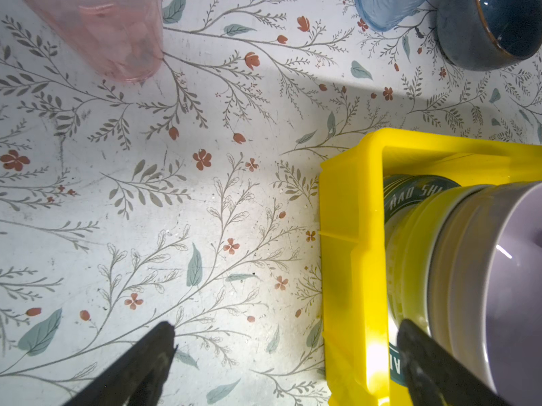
How much distance separates the camera from the dark blue bowl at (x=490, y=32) in m? Leave out the unit.
0.254

Need the vertical delta between the gripper's pointing axis and the dark blue bowl in gripper coordinates. Report lengths in m.
up: 0.133

Ignoring left-right and up-down, how far ahead of the fingers along the gripper's pointing direction is the pink tumbler in m? Leave out the unit.
0.096

How far sideways must you move the gripper to be aligned with the pink tumbler in m?
left: 0.095

Identify whether the end effector should move up or down in the wrist image to point at the pink tumbler.
up

Is the gripper currently to the right of the dark blue bowl, so that it must move left? Reply YES or NO.
NO

